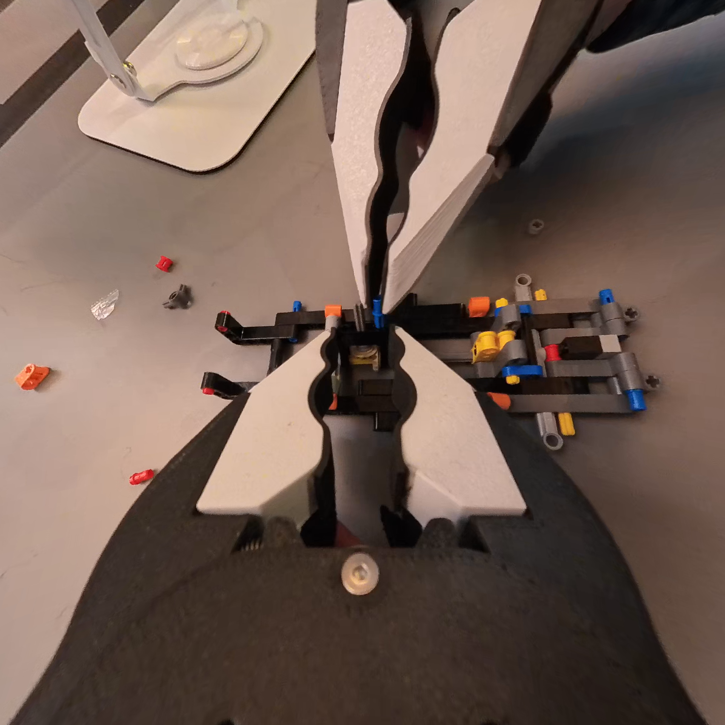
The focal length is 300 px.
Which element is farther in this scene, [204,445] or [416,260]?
[416,260]

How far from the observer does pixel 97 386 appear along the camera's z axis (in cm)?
18.1

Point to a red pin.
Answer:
[140, 477]

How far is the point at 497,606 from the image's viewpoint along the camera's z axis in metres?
0.045

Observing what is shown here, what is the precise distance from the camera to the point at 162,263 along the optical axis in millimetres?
194

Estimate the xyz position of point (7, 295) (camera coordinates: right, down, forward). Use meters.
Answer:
(-0.249, -0.047, 0.214)

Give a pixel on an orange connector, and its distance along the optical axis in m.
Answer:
(32, 376), 0.181 m

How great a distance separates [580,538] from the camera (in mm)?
57

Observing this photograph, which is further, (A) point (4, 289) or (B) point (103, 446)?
(A) point (4, 289)

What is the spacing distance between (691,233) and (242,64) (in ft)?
1.064

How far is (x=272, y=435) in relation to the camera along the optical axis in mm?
79

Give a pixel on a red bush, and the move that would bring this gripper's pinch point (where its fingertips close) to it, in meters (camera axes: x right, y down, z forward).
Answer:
(164, 263), offset (-0.127, -0.048, 0.043)

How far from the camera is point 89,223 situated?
0.223 meters

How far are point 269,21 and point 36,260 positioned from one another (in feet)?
0.881

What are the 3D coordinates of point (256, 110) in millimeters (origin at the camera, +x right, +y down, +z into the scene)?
(-80, -189, 228)

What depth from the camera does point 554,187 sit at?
0.177 metres

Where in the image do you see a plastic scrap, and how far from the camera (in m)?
(105,304), 0.199 m

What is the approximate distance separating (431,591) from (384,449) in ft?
0.332

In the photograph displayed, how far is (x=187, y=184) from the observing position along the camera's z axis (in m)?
0.220

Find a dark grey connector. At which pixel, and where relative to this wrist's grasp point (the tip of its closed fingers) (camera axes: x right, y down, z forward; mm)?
(178, 297), offset (-111, -24, 31)

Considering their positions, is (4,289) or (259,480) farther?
(4,289)

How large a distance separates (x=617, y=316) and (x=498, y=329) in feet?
0.173
